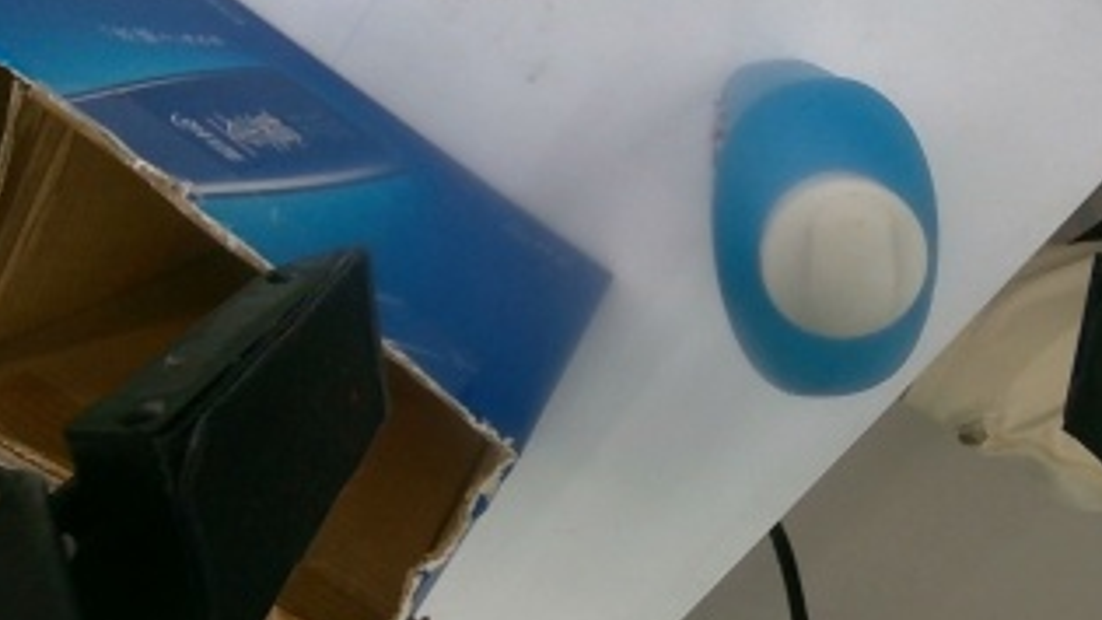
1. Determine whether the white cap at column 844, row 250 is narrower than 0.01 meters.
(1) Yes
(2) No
(2) No
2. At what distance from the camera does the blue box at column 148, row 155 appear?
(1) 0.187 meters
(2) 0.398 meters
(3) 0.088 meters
(1) 0.187 meters
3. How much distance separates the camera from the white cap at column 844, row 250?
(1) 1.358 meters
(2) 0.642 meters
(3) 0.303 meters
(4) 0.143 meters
(4) 0.143 meters
